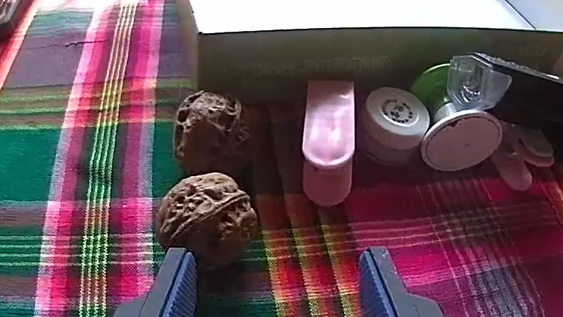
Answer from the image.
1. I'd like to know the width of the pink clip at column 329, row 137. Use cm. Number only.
1.8
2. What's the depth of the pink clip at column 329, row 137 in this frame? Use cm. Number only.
15.5
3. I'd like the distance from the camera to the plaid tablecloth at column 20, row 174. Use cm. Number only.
15.5
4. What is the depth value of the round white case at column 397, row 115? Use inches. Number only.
6.8
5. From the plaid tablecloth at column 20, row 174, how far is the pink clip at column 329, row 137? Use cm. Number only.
11.8
